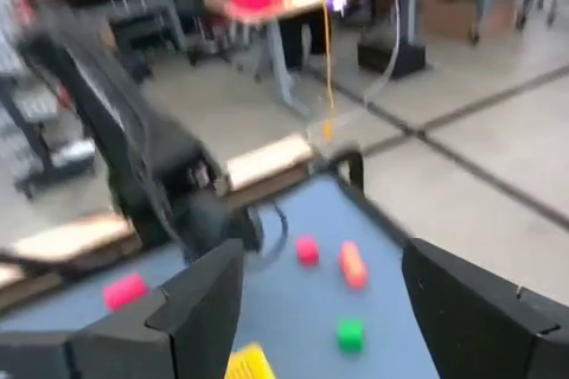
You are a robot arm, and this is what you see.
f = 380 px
The arm's lateral step to align the jaws with the yellow tray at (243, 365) is 2.5 in left.
To face the green block head-on, the arm should shift in its camera frame down.
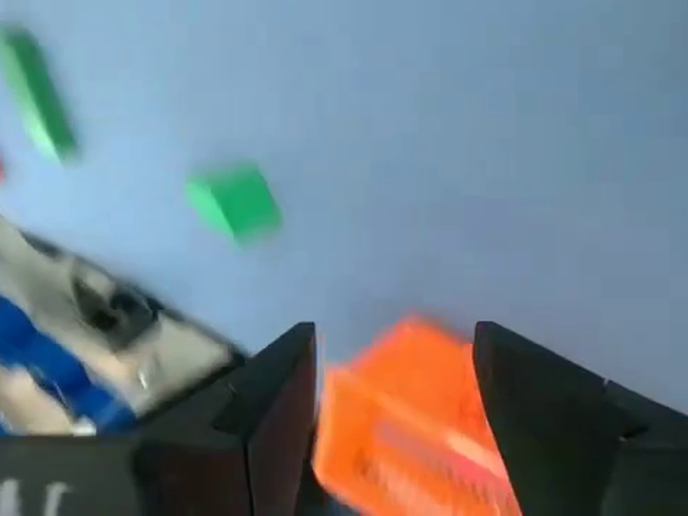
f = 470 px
The arm's lateral step to align the jaws with the green block at (15, 49) is 7.9 in left.
To face the green block at (15, 49) head-on, the arm should shift in its camera frame up.
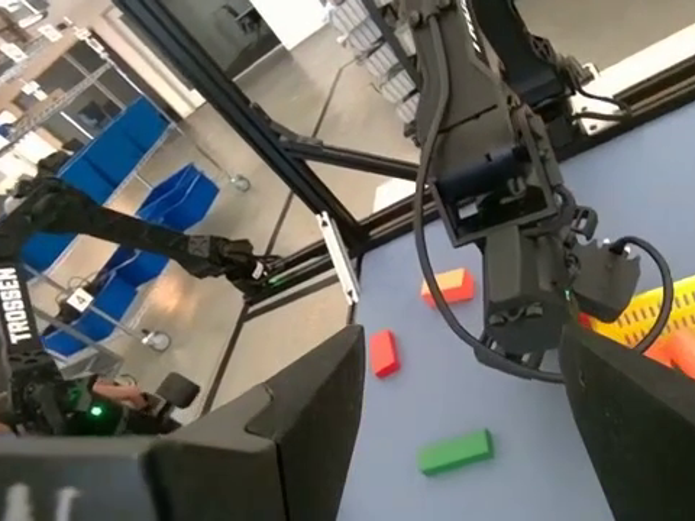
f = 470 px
To face the green block head-on, the arm should shift in its camera frame down.
